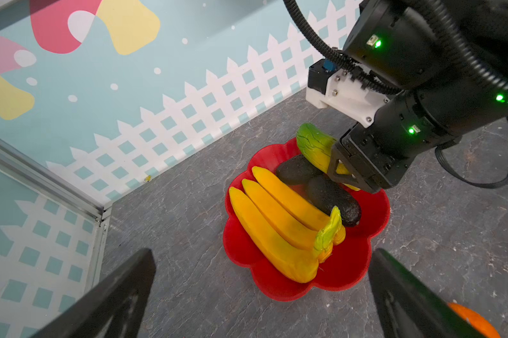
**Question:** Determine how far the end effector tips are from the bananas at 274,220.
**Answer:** 10.0 inches

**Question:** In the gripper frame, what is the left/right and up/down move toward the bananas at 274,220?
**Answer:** 1.1 inches to the right / 6.7 inches down

